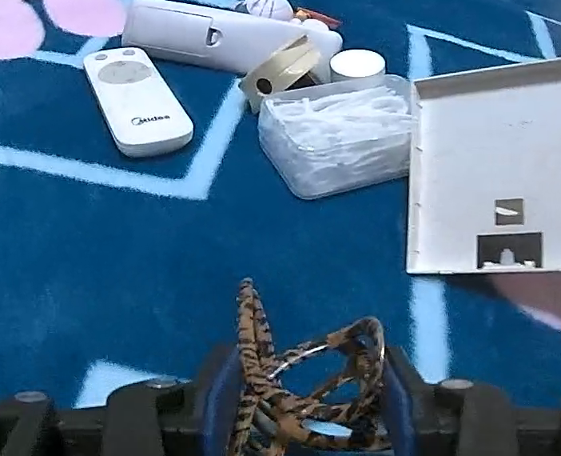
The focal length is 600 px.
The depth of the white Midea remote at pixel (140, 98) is 31.5 centimetres.
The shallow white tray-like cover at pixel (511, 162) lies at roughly 23.5 centimetres from the camera.
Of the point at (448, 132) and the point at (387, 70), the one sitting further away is the point at (387, 70).
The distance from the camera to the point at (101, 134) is 30.4 centimetres.
